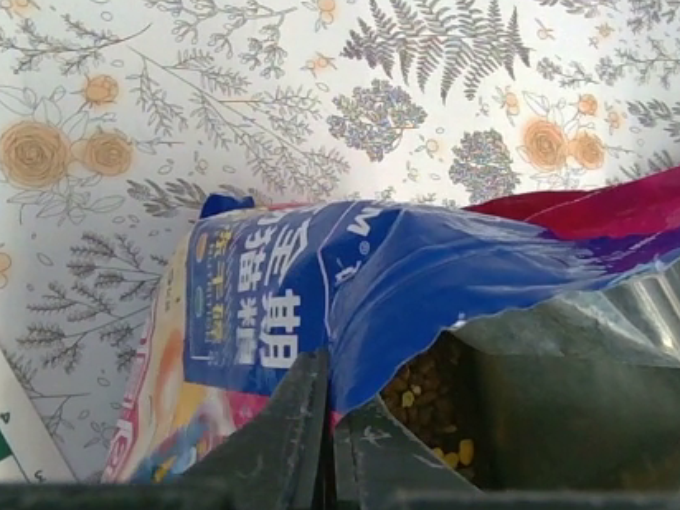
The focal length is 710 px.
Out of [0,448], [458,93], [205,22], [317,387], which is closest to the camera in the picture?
[317,387]

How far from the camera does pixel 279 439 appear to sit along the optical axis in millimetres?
94

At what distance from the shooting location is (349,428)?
100 mm

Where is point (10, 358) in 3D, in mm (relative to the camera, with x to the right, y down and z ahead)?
(-181, 57, 386)

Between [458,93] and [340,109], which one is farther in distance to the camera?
[458,93]

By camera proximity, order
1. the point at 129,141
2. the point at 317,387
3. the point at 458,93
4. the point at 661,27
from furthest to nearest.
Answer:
the point at 661,27 > the point at 458,93 > the point at 129,141 > the point at 317,387

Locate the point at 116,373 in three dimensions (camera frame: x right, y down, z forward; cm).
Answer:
(-12.8, 6.8, 40.4)

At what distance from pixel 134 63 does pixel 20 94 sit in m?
0.069

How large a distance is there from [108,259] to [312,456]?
1.149 ft

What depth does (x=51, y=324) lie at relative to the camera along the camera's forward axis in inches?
15.59

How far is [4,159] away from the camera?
1.319 ft

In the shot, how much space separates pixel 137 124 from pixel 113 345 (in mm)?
134

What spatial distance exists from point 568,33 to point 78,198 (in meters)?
0.397

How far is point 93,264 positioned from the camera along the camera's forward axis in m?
0.410

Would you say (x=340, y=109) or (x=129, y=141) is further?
(x=340, y=109)

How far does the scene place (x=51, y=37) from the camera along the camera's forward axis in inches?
16.70

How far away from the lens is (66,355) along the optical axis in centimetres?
39.6

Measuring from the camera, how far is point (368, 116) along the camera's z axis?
1.615 feet

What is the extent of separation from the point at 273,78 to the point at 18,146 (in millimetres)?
163

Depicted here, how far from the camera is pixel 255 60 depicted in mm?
469

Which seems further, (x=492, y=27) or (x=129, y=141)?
(x=492, y=27)

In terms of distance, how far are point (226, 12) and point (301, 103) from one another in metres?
0.075

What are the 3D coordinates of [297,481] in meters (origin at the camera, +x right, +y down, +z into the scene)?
(-0.005, 0.026, 0.080)
